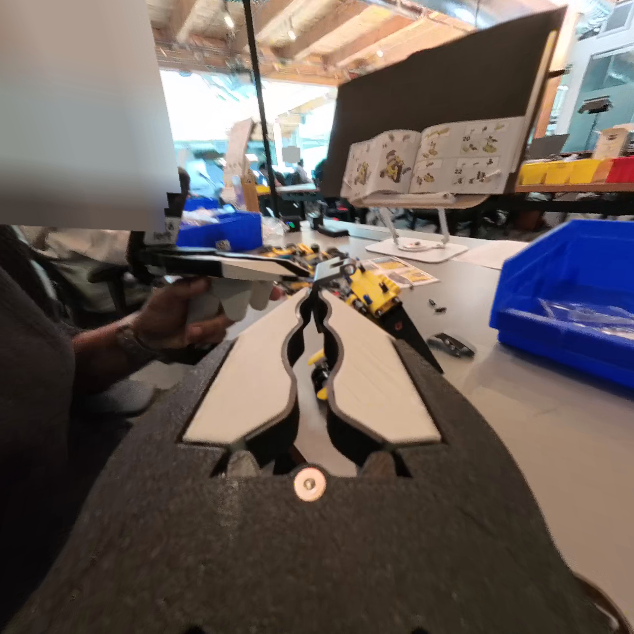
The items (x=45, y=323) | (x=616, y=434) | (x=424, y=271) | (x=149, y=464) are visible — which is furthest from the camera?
(x=424, y=271)

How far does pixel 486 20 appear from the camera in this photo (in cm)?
368.8

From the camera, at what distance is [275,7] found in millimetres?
4213

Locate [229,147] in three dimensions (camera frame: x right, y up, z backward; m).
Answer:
(-0.542, 1.054, -1.651)

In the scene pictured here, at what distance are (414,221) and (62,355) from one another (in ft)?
11.943

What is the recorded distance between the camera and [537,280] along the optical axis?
37.7 cm

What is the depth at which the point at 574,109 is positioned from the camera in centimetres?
470.9

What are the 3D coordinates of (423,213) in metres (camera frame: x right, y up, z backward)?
(0.991, 0.966, -2.475)

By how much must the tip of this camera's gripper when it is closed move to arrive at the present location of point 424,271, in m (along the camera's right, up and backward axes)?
(0.232, 0.083, -0.421)

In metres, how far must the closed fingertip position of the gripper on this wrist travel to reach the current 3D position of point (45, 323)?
0.257

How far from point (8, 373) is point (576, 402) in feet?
1.461

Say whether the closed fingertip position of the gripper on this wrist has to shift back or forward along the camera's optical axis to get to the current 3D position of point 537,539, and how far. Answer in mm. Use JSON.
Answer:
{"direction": "back", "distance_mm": 104}

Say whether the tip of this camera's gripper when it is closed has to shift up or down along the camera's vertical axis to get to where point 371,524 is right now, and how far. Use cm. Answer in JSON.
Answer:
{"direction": "down", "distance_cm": 5.1}

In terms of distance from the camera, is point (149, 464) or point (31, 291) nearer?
point (149, 464)

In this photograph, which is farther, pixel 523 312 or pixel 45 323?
pixel 523 312

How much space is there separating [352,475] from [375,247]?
649 mm

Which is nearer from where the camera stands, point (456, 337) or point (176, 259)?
point (176, 259)

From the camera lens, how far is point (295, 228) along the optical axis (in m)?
1.069

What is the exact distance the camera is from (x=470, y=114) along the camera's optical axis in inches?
19.91

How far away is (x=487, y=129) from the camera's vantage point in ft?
1.612

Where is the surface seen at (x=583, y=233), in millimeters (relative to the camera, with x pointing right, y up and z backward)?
(428, 133, -428)

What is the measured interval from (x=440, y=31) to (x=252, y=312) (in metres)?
7.311

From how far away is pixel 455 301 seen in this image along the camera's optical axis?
1.437 feet

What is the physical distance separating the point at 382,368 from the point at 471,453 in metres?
0.031

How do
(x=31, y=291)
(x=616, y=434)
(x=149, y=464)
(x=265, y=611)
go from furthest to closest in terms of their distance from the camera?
(x=31, y=291), (x=616, y=434), (x=149, y=464), (x=265, y=611)

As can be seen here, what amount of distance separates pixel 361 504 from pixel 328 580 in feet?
0.040

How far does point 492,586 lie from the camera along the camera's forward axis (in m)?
0.040
